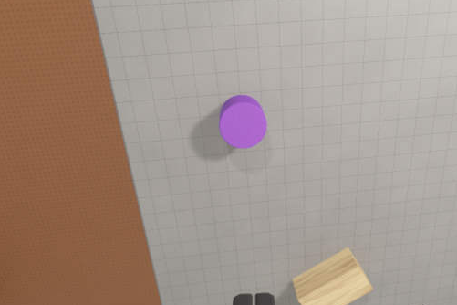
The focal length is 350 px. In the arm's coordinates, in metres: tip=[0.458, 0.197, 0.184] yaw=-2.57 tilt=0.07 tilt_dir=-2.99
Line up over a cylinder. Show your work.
Cylinder: pixel (242, 121)
Going straight down, the gripper lands at: (235, 125)
Gap right in the picture ~ 0.005 m
Gap up in the picture ~ 0.003 m
Picture right, in the arm's axes = (cos(yaw), sin(yaw)) = (cos(-2.57), sin(-2.57)) = (-0.841, -0.541)
Picture up, in the arm's axes = (-sin(yaw), cos(yaw)) = (0.541, -0.841)
Move = gap right * picture right + gap up * picture up = 0.005 * (-0.841, -0.541) + 0.003 * (0.541, -0.841) = (-0.003, -0.005) m
Target = tip + move = (0.458, 0.197) + (-0.003, -0.005) = (0.455, 0.192) m
Length of the move = sqrt((-0.003)**2 + (-0.005)**2) = 0.006 m
Lined up before moving (within 0.02 m)? 0.006 < 0.02, so yes
